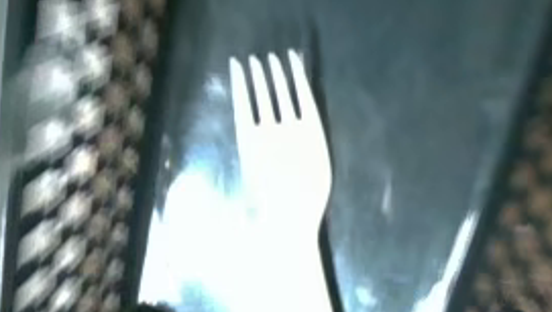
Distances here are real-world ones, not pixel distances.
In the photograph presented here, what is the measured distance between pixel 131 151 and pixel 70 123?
0.150ft

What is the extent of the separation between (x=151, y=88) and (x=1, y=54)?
8.1 centimetres

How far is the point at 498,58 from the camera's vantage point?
0.592 ft

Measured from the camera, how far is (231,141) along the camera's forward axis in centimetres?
20.2

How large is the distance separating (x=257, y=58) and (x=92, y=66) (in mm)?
57

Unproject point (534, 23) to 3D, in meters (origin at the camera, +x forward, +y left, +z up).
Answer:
(0.175, -0.071, 0.036)

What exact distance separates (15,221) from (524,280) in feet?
0.395

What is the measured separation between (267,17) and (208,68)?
24 millimetres

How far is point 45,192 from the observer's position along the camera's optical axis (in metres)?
0.141

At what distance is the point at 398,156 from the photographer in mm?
196

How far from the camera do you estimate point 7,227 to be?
12.7 centimetres

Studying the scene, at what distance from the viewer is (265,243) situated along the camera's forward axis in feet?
0.697

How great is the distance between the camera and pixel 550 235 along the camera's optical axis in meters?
0.156

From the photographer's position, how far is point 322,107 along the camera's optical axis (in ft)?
0.635

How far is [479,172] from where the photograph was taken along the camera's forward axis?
194 millimetres

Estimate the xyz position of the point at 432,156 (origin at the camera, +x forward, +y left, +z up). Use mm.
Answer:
(194, -47, 0)

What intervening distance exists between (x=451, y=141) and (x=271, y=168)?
5.4 cm

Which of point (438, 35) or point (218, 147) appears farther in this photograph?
point (218, 147)

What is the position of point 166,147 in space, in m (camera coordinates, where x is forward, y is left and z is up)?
(0.205, 0.033, 0.003)
